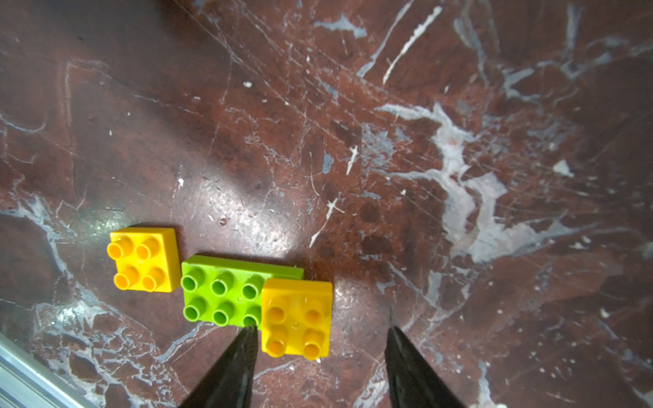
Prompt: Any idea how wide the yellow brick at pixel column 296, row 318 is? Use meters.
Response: About 0.030 meters

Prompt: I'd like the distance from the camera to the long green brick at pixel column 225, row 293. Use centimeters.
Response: About 11.5 centimeters

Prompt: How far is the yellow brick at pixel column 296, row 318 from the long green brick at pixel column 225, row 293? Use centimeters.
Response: About 4.0 centimeters

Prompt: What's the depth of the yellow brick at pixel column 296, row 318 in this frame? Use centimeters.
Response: About 10.2 centimeters

